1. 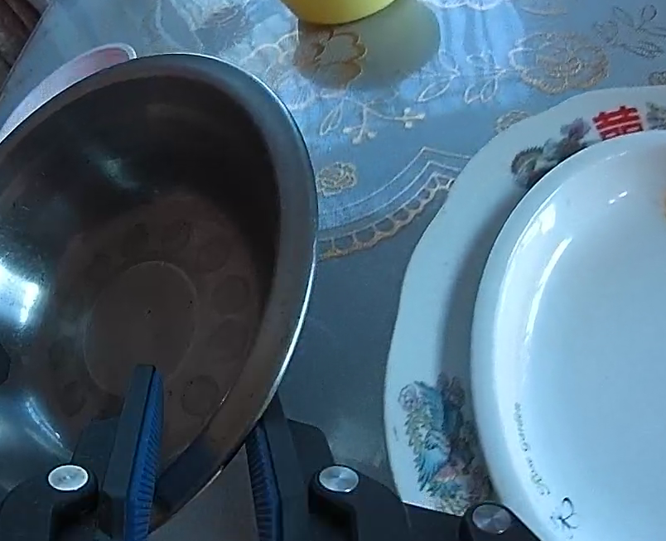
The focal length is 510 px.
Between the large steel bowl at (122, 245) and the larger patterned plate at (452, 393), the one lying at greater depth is the large steel bowl.
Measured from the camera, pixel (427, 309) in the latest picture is 148 mm away.
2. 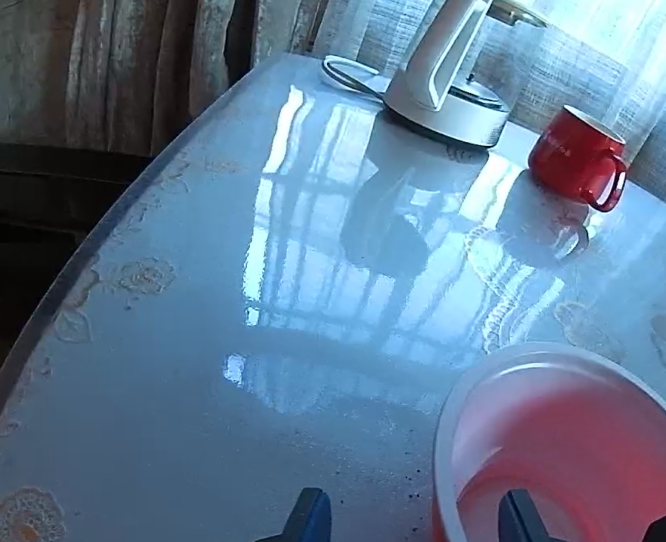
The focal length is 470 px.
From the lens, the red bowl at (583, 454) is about 146 mm away.
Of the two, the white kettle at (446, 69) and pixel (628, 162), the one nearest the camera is the white kettle at (446, 69).
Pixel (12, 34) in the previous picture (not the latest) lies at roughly 958 mm from the camera.
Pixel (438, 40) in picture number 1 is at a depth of 275 mm.
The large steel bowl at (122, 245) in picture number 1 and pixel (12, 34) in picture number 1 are 1169 mm apart.
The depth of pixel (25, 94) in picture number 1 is 436 mm.
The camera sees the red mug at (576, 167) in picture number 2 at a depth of 419 mm.
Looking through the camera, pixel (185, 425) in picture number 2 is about 150 mm away.
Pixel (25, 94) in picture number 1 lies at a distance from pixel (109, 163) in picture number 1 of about 371 mm.
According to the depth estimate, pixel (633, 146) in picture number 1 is 154 mm from the camera.
